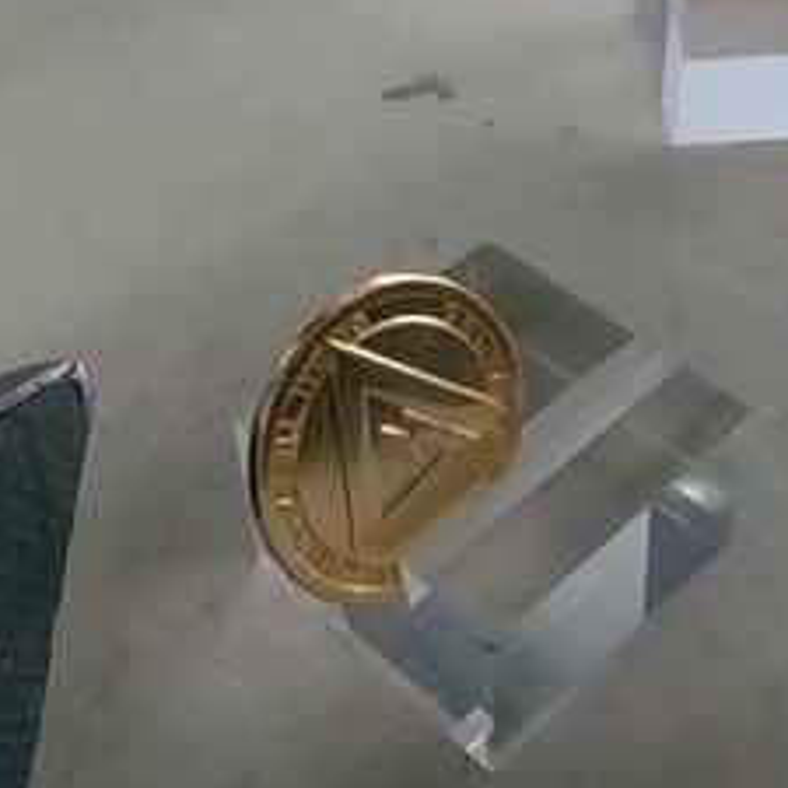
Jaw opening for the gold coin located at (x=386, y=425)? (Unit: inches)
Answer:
0.7 in
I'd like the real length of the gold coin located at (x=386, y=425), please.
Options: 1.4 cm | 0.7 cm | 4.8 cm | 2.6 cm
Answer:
2.6 cm
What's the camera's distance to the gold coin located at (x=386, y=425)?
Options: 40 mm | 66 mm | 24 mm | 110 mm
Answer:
110 mm
